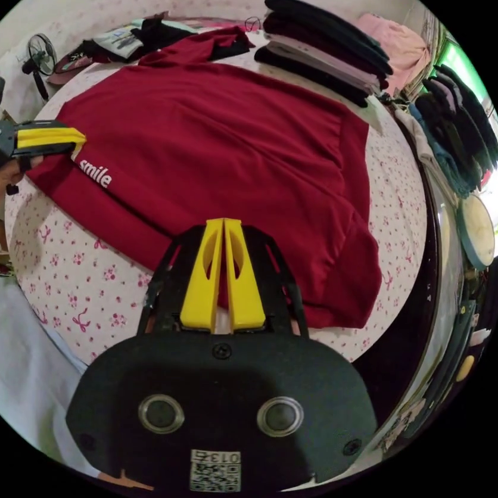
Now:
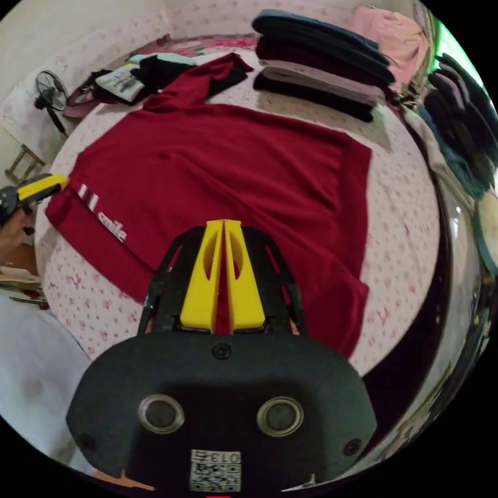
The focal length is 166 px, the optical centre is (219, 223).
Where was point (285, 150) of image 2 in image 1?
[287, 109]
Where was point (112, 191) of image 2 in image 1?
[99, 134]
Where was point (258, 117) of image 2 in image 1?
[261, 80]
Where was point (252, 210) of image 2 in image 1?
[259, 151]
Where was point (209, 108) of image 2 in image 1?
[211, 66]
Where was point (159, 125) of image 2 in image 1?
[157, 77]
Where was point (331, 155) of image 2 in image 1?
[331, 121]
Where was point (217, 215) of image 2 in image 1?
[221, 153]
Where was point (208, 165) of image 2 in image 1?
[210, 110]
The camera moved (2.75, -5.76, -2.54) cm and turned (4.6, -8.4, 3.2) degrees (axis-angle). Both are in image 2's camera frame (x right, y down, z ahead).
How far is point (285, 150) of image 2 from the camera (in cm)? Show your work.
Match in image 1: (287, 109)
Lens distortion: too large to triangulate
Depth ≈ 24.6 cm
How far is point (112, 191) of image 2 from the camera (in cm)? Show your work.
Match in image 1: (99, 134)
Lens distortion: too large to triangulate
Depth ≈ 25.8 cm
